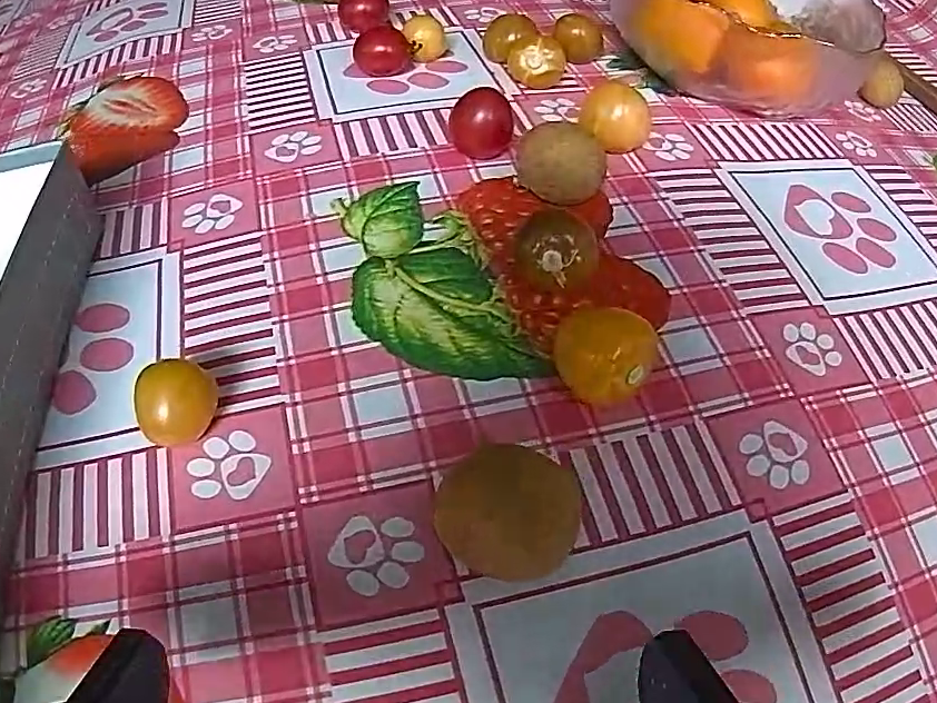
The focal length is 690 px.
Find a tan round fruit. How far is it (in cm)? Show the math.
Position in the image: (503, 506)
Endpoints: (442, 479), (572, 545)
Size in pixels = sqrt((572 - 442)**2 + (545 - 479)**2) = 146 px
Actual size ~ 2.8 cm
Distance from the camera = focal length * actual size / size in pixels = 690 * 2.8 / 146 = 13.2 cm
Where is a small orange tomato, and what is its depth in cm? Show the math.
Position in the image: (608, 350)
Endpoints: (553, 356), (657, 356)
Size in pixels = 657 - 553 = 104 px
Actual size ~ 2.4 cm
Distance from the camera = focal length * actual size / size in pixels = 690 * 2.4 / 104 = 15.9 cm
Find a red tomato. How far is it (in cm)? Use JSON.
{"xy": [479, 125], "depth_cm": 19.6}
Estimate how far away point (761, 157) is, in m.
0.212
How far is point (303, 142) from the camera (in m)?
0.220
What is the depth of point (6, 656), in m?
0.133
